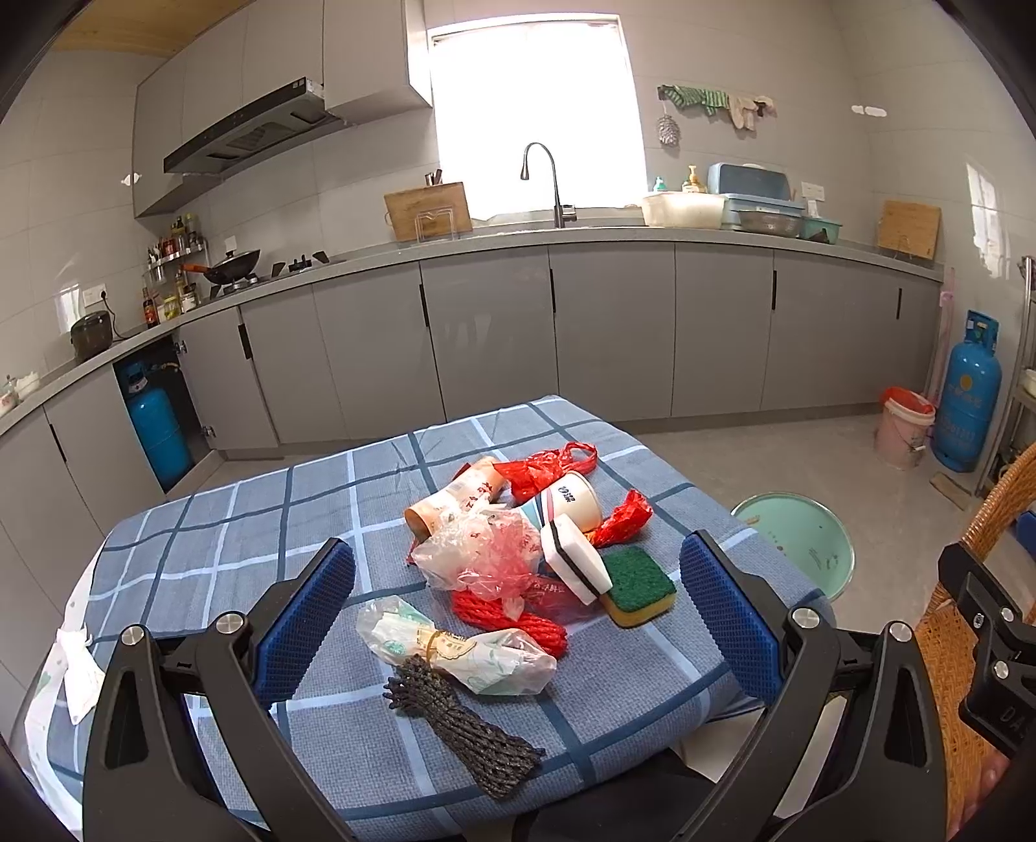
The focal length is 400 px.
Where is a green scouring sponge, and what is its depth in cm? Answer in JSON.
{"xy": [641, 592], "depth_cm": 29.1}
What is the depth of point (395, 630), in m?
0.265
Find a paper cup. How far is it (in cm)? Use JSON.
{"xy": [570, 495], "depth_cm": 37.1}
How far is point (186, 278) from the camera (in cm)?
165.4
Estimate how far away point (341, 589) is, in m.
0.099
